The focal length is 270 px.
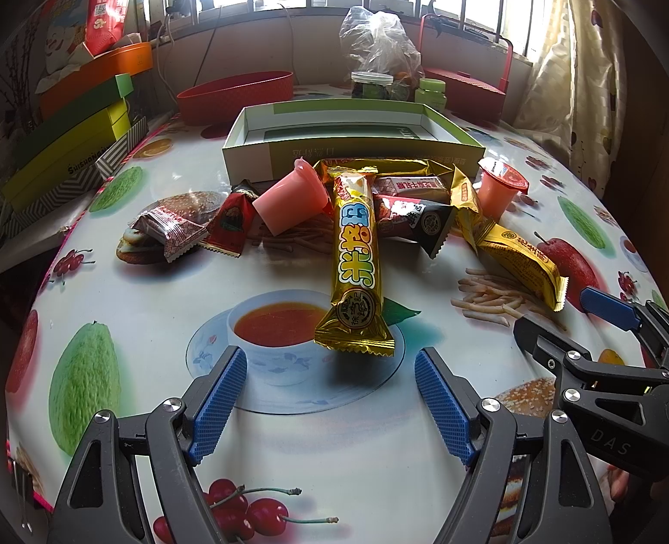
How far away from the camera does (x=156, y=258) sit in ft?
0.52

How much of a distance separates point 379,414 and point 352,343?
3.5 cm

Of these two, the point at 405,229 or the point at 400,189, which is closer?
the point at 405,229

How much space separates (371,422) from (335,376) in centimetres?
2.7

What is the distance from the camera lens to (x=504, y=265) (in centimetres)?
15.6

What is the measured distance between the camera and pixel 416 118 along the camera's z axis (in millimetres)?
319

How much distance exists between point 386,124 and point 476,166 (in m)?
0.15

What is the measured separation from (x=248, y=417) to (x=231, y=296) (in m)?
0.07

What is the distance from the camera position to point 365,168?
18.8 cm

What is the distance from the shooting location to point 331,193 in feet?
0.56

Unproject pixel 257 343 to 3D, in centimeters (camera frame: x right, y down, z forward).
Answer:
(-3.8, 3.5, 12.5)

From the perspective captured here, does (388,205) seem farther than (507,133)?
No

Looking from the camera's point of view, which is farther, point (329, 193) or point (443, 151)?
point (443, 151)

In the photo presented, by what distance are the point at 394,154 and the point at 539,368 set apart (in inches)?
7.74

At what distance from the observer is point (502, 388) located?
0.357 ft

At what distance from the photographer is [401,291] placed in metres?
0.15

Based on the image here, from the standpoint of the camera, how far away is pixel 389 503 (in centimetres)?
7.7

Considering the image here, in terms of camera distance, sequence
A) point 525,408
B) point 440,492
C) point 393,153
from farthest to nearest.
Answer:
point 393,153
point 525,408
point 440,492

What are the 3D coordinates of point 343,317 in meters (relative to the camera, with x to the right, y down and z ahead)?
(0.004, 0.020, 0.118)

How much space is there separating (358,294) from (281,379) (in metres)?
0.05

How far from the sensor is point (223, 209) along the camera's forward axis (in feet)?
0.55

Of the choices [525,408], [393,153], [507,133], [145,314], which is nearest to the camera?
[525,408]

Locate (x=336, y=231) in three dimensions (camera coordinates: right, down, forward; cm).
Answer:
(0.1, -2.2, 14.4)
